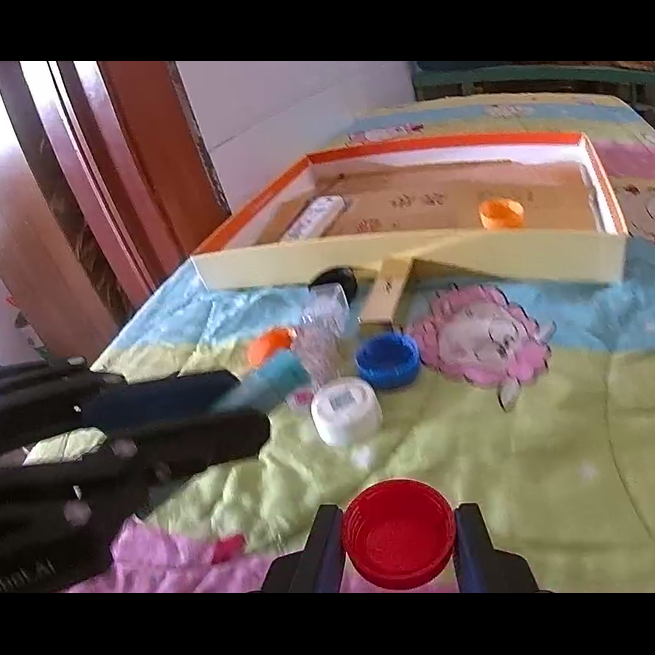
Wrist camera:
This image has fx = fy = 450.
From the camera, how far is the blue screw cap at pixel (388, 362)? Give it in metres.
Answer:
0.22 m
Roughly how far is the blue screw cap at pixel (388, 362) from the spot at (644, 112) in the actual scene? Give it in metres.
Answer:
2.36 m
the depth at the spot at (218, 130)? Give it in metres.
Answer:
0.50 m
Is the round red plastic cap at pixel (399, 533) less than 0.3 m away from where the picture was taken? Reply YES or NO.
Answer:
YES
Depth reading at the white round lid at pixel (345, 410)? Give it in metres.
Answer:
0.19 m
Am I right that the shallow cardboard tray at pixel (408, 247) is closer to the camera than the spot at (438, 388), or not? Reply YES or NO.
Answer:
NO
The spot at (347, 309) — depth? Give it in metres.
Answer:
0.27 m
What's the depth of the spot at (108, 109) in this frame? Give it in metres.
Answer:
0.38 m
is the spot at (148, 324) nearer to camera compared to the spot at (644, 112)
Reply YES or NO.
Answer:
YES
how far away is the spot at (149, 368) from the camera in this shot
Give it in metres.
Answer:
0.30 m
